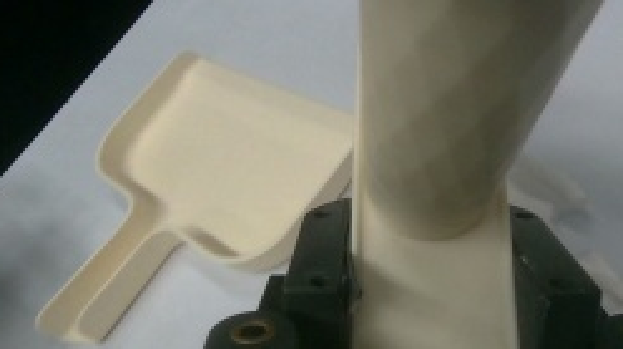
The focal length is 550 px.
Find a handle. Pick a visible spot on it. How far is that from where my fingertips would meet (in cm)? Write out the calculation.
Where the fingertips would meet: at (406, 250), depth ≈ 11.2 cm
Handle: at (91, 300), depth ≈ 27.4 cm
Ahead = object depth - fingertip depth = 27.4 - 11.2 = 16.2 cm
Right of the fingertips ≈ -14.6 cm
Down from the fingertips ≈ 3.5 cm
Distance = sqrt(ahead^2 + right^2 + down^2) = sqrt(16.2^2 + (-14.6)^2 + 3.5^2) = 22.1 cm
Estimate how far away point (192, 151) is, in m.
0.33
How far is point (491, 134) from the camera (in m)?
0.06
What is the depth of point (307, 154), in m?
0.29
